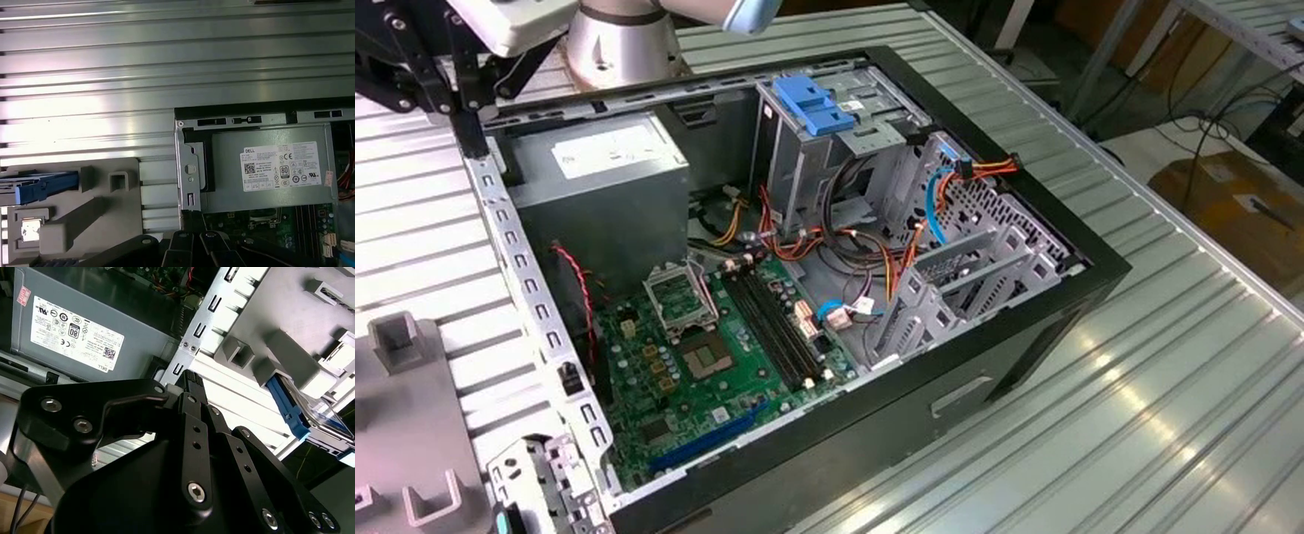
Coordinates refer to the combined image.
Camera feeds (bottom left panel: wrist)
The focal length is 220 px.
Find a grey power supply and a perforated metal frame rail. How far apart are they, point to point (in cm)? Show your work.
Grey power supply: at (89, 328), depth ~ 18.9 cm
Perforated metal frame rail: at (196, 328), depth ~ 16.9 cm
Gap in the image plane ~ 9.1 cm
Depth gap = 18.9 - 16.9 = 2.0 cm
Straight-line distance = sqrt(gap in the image plane**2 + depth gap**2) = sqrt(9.1**2 + 2.0**2) = 9.3 cm
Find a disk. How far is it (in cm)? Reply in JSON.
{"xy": [289, 409], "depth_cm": 27.4}
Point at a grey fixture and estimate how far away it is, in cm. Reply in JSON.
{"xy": [289, 350], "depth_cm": 28.2}
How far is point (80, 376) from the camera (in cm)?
21.5
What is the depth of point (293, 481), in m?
0.093
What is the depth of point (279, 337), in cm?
31.8
